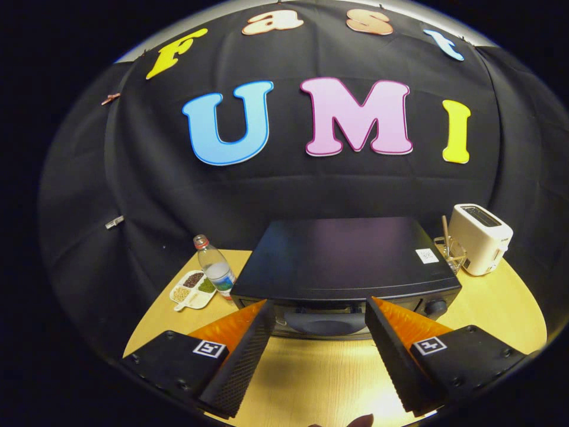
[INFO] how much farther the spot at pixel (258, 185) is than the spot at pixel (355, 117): 162 millimeters.
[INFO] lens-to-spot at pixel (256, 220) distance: 708 millimeters.
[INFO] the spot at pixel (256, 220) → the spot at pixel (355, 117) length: 527 millimeters.
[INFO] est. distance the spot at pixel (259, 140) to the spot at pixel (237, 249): 510 millimeters.
